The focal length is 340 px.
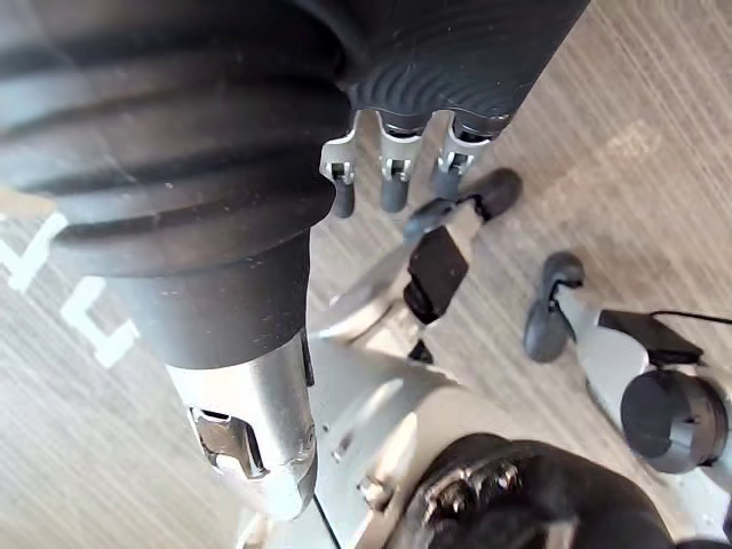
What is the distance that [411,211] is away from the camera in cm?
60.7

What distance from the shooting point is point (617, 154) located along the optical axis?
0.54 meters

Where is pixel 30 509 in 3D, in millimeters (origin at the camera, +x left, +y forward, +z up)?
(986, 1021, -675)

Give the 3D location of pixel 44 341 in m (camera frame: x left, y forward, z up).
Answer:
(0.750, 0.829, -0.132)

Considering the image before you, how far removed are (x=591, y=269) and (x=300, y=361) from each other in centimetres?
65.1

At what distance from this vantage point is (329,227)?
2.072 feet

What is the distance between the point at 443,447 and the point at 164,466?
0.95m

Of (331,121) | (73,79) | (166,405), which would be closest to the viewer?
(73,79)

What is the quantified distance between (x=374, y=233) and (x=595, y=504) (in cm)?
53.3

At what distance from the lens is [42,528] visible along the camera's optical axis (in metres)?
1.03

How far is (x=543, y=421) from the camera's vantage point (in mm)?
660

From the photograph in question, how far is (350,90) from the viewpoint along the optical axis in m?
0.08

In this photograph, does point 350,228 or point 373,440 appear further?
point 350,228

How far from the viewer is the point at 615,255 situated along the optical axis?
0.57m

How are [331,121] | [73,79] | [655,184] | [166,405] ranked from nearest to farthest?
[73,79] → [331,121] → [655,184] → [166,405]

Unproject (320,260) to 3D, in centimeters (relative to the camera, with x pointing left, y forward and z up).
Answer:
(6.7, 64.9, 4.9)

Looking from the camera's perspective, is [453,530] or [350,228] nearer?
[453,530]

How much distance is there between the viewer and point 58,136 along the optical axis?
41 millimetres

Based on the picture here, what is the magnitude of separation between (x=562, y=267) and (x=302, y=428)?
0.60 meters

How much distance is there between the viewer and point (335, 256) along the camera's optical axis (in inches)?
25.35

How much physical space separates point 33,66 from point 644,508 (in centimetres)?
20.0

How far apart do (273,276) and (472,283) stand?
60.1 cm

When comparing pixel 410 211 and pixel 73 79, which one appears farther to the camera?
pixel 410 211
